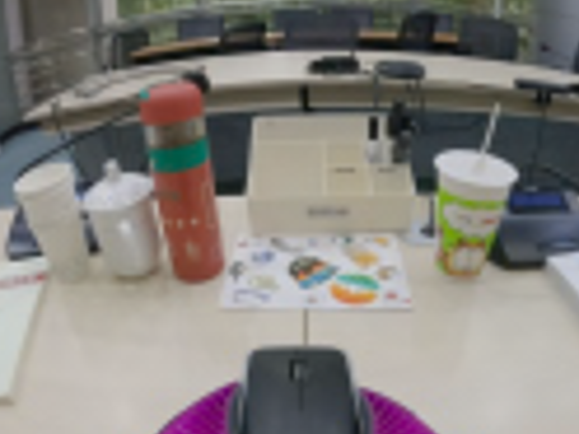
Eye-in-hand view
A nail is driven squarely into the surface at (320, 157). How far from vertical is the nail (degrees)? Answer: About 30 deg.
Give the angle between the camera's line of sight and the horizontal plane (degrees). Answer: About 30 deg.
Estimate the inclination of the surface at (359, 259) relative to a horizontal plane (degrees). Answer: About 1 deg.
